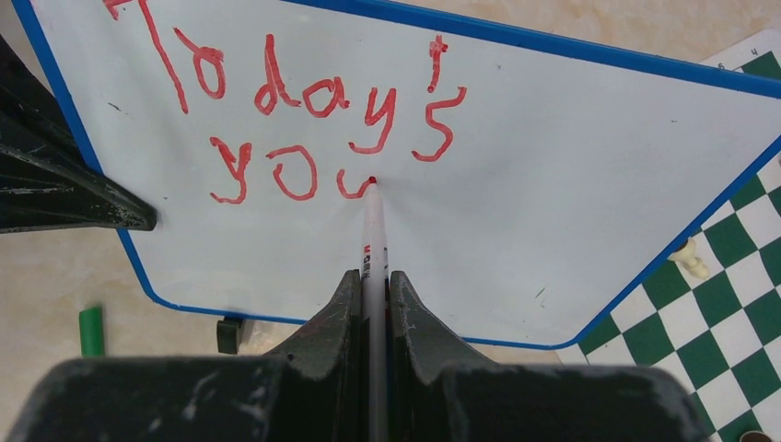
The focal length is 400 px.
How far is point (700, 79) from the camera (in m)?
0.14
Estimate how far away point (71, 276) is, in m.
0.28
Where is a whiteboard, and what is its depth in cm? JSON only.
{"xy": [609, 138], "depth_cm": 16.3}
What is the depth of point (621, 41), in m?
0.35
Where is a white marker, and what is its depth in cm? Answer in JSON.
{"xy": [375, 243], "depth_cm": 15.3}
